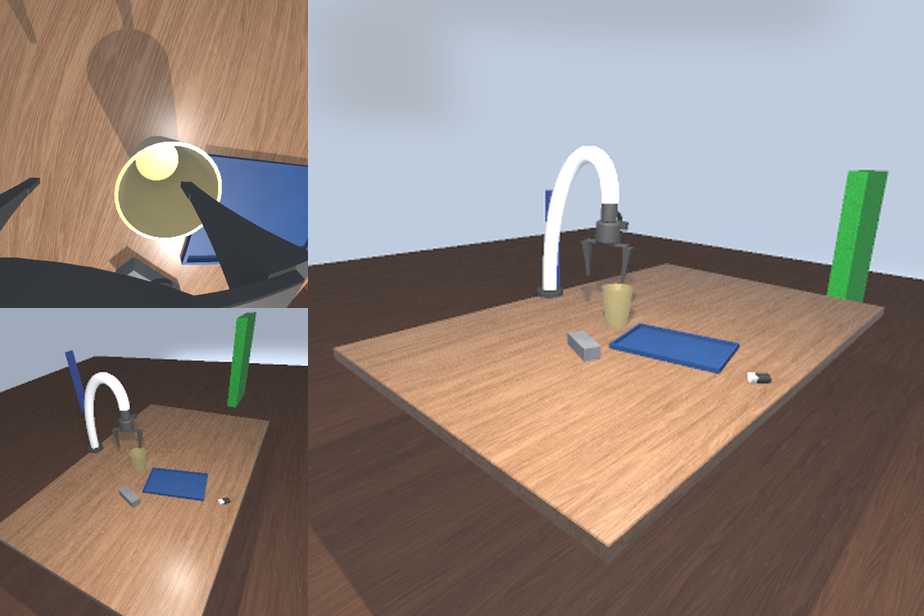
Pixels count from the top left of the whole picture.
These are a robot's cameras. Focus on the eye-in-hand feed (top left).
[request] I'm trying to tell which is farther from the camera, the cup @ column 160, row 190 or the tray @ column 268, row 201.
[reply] the tray
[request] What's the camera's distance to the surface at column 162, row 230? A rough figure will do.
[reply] 18cm
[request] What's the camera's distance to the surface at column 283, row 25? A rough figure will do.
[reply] 23cm
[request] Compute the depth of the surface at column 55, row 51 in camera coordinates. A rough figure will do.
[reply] 22cm
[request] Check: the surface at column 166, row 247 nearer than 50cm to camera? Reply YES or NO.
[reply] YES
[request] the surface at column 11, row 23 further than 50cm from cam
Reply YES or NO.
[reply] NO
